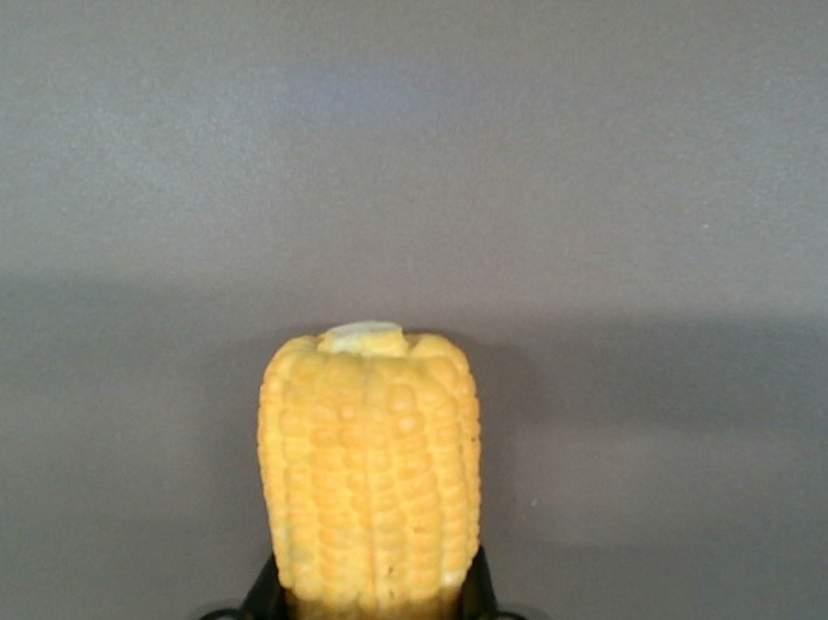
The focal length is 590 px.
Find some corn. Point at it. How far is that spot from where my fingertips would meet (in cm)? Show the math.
Where the fingertips would meet: at (383, 578), depth ≈ 16.4 cm
Corn: at (368, 407), depth ≈ 12.4 cm
Ahead = object depth - fingertip depth = 12.4 - 16.4 = -4.0 cm
Right of the fingertips ≈ 0.0 cm
Down from the fingertips ≈ -5.1 cm
Total distance = sqrt(ahead^2 + right^2 + down^2) = sqrt((-4.0)^2 + 0.0^2 + (-5.1)^2) = 6.5 cm
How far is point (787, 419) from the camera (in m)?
0.156
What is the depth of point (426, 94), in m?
0.145
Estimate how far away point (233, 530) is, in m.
0.172
